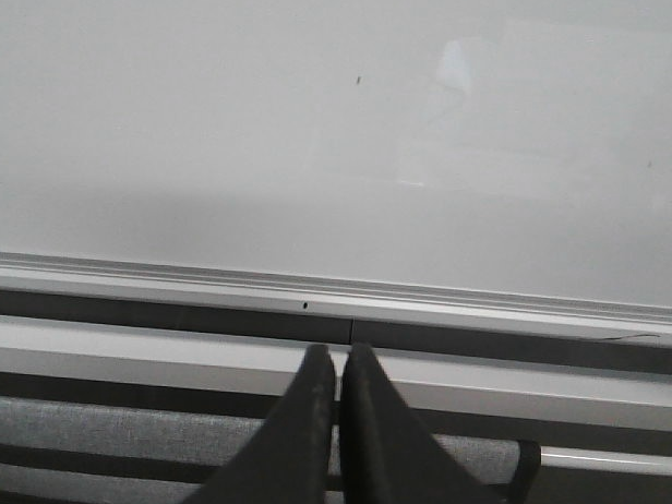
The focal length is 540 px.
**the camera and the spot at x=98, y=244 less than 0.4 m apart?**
yep

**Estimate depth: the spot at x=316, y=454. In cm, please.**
7.4 cm

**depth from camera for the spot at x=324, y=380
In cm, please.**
9.4 cm

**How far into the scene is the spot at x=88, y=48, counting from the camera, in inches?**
8.3 in

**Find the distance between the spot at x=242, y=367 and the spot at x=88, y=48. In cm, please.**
16.1 cm

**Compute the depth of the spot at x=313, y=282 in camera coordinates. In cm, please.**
26.8 cm

